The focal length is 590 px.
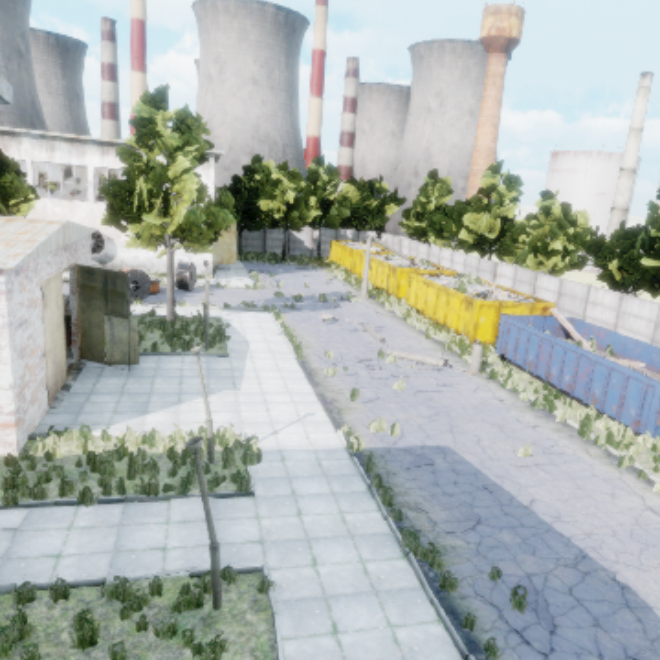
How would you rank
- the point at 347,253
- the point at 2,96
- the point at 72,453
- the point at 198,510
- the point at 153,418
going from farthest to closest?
the point at 347,253
the point at 153,418
the point at 72,453
the point at 198,510
the point at 2,96

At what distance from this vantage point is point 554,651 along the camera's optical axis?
983 centimetres

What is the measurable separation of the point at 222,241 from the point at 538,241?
28.7 m

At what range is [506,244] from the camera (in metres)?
51.0

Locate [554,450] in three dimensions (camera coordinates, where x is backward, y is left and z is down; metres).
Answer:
(-18.70, -7.43, 3.99)

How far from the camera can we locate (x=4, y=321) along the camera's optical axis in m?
15.3

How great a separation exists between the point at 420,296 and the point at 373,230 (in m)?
35.8

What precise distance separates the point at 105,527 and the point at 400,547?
6498mm

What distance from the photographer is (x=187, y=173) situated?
28.1 m

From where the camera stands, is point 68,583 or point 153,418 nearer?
point 68,583

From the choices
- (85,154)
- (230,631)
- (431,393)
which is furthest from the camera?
(85,154)

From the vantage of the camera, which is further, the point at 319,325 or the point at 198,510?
the point at 319,325

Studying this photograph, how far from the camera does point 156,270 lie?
159 ft

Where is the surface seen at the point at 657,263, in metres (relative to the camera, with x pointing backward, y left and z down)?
(-30.83, -17.70, -3.54)

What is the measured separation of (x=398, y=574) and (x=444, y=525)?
2436 mm

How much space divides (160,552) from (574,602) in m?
8.49

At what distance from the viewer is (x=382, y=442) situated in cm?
1847

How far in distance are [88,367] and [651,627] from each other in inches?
828

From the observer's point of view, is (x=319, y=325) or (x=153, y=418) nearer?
(x=153, y=418)

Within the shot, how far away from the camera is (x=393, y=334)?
34212 mm

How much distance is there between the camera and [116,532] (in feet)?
41.8

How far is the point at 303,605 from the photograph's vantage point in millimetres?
10702

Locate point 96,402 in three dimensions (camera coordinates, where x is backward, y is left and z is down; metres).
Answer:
(-20.26, 7.84, 2.52)
